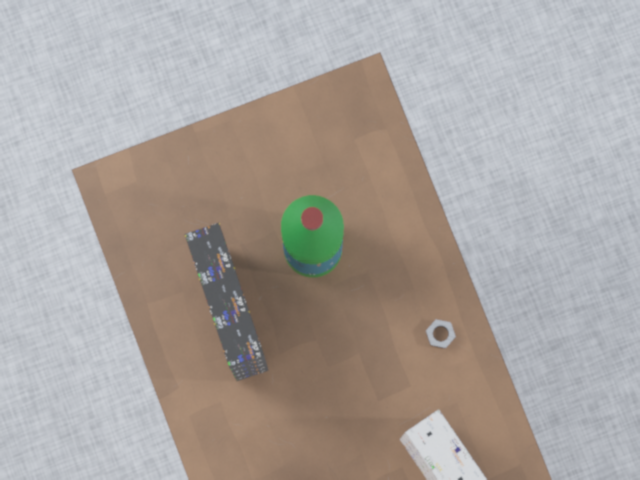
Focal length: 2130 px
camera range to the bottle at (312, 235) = 292 centimeters
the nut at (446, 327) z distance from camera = 316 centimeters
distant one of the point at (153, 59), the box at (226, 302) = the point at (153, 59)
